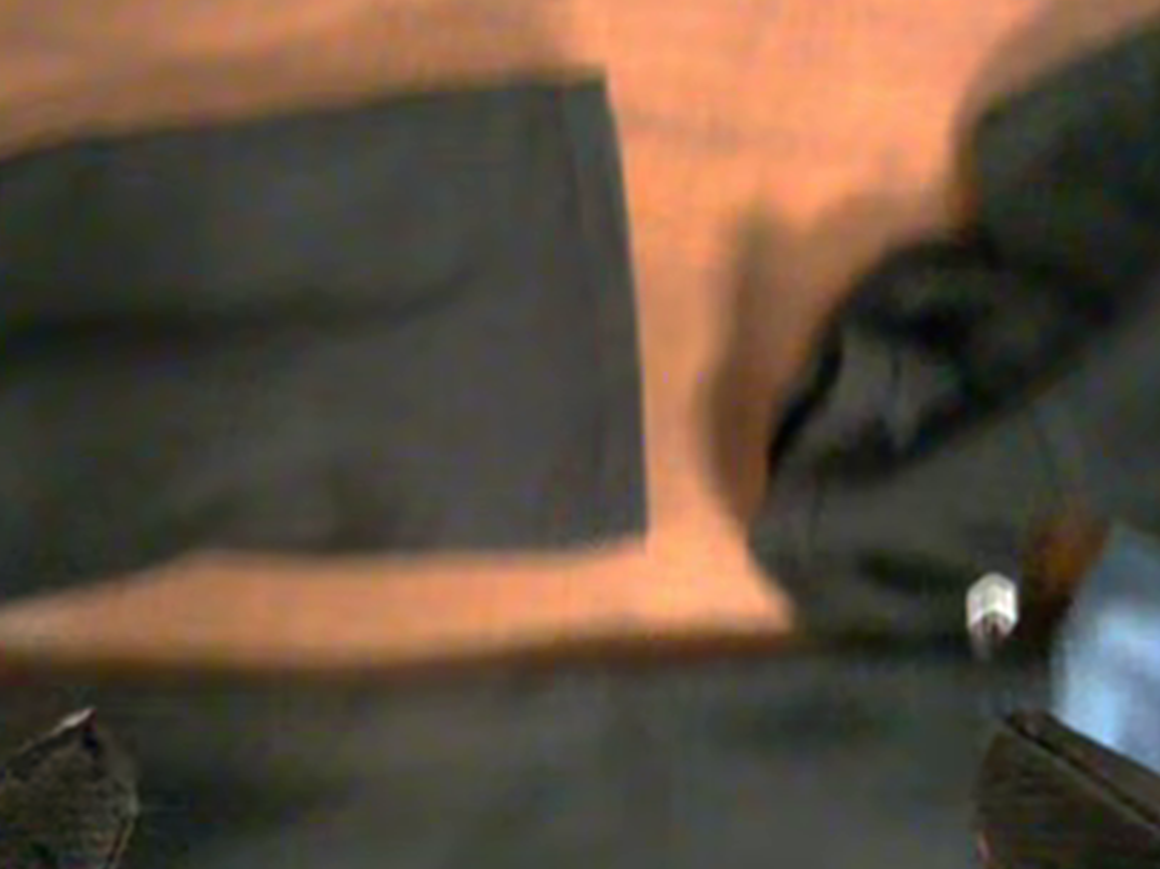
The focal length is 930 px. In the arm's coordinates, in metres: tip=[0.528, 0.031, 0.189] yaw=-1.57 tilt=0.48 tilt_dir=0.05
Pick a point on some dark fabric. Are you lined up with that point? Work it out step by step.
Dark fabric: at (704, 798)
Spot straight below the gripper: (565, 564)
Gap right in the image ≈ 0.043 m
Gap up in the image ≈ -0.071 m
Image right, in the arm's axes = (cos(yaw), sin(yaw)) = (cos(-1.57), sin(-1.57)) = (0.001, -1.000)
Image up, in the arm's axes = (-sin(yaw), cos(yaw)) = (1.000, 0.001)
Move = gap right × image right + gap up × image up = 0.043 × (0.001, -1.000) + (-0.071) × (1.000, 0.001) = (-0.071, -0.043) m
Goal = tip + move = (0.528, 0.031) + (-0.071, -0.043) = (0.457, -0.012) m
Length of the move = √((-0.071)² + (-0.043)²) = 0.083 m
Lined up (within 0.02 m)? 0.083 ≥ 0.02, so no
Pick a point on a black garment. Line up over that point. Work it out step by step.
Black garment: at (30, 370)
Spot straight below the gripper: (565, 564)
Gap right in the image ≈ -0.172 m
Gap up in the image ≈ 0.059 m
Image right, in the arm's axes = (cos(yaw), sin(yaw)) = (cos(-1.57), sin(-1.57)) = (0.001, -1.000)
Image up, in the arm's axes = (-sin(yaw), cos(yaw)) = (1.000, 0.001)
Move = gap right × image right + gap up × image up = -0.172 × (0.001, -1.000) + 0.059 × (1.000, 0.001) = (0.059, 0.172) m
Goal = tip + move = (0.528, 0.031) + (0.059, 0.172) = (0.587, 0.203) m
Length of the move = √(0.059² + 0.172²) = 0.182 m
Lined up already (within 0.02 m)? 0.182 ≥ 0.02, so no
